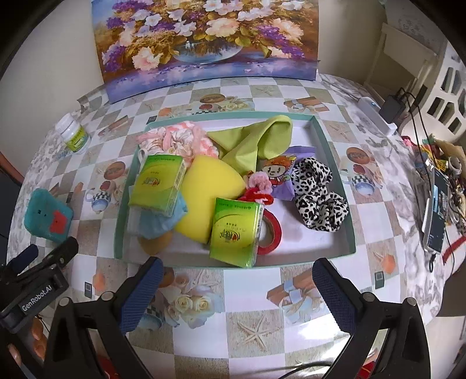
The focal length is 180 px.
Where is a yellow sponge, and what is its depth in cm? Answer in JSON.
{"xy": [208, 189], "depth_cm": 19.1}
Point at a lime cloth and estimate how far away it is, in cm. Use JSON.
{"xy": [256, 143], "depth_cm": 20.0}
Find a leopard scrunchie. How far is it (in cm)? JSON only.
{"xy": [319, 198], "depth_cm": 20.6}
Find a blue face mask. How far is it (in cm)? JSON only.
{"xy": [157, 222], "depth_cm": 17.7}
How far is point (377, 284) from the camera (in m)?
0.175
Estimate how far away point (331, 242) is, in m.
0.203
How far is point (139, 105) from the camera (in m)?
0.347
